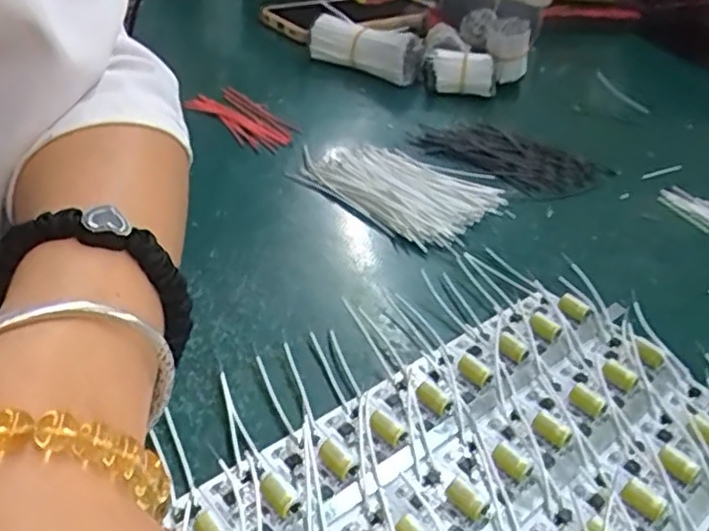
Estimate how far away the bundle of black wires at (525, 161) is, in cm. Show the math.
Opposite edges: (419, 126), (596, 185)
Real span ~ 12.1 cm
Apparent span = sqrt((596 - 419)**2 + (185 - 126)**2) = 187 px
Focal length ~ 660 px
Depth = focal length * real span / apparent span = 660 * 12.1 / 187 = 42.7 cm
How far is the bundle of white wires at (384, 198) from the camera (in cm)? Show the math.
Opposite edges: (303, 148), (483, 218)
Real span ~ 11.2 cm
Apparent span = sqrt((483 - 303)**2 + (218 - 148)**2) = 193 px
Depth = focal length * real span / apparent span = 660 * 11.2 / 193 = 38.3 cm
